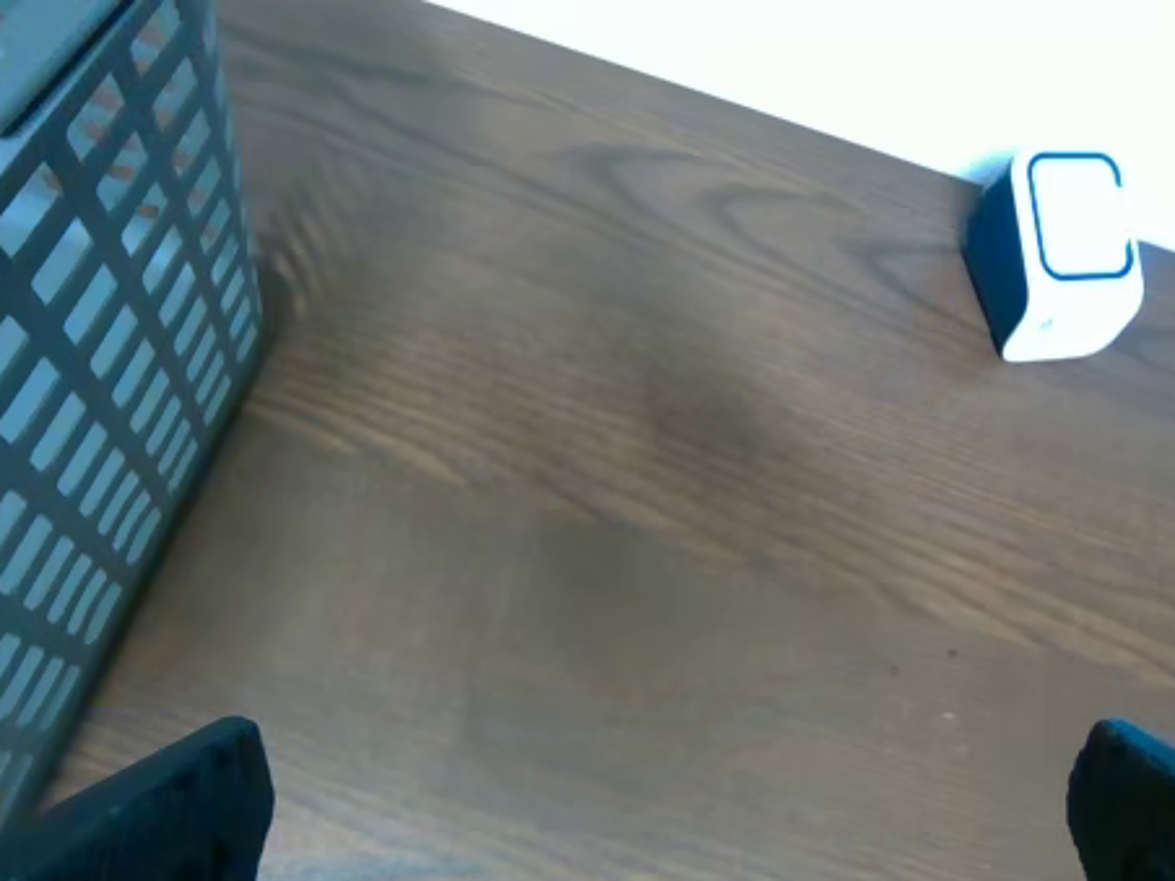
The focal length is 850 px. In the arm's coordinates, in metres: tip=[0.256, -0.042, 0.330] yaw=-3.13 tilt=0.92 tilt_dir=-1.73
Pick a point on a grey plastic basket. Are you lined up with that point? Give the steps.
Grey plastic basket: pixel (42, 287)
Spot straight below the gripper: (502, 842)
Offset right in the image: about -0.153 m
Offset up in the image: about 0.137 m
Image right, in the arm's axes = (cos(yaw), sin(yaw)) = (cos(-3.13), sin(-3.13)) = (-1.000, -0.012)
Image up, in the arm's axes = (-sin(yaw), cos(yaw)) = (0.012, -1.000)
Move = offset right * image right + offset up * image up = -0.153 * (-1.000, -0.012) + 0.137 * (0.012, -1.000) = (0.155, -0.135) m
New position = tip + move = (0.256, -0.042) + (0.155, -0.135) = (0.411, -0.177) m
Length of the move = sqrt(0.155^2 + (-0.135)^2) = 0.206 m
Lined up (within 0.02 m)? 0.206 >= 0.02, so no
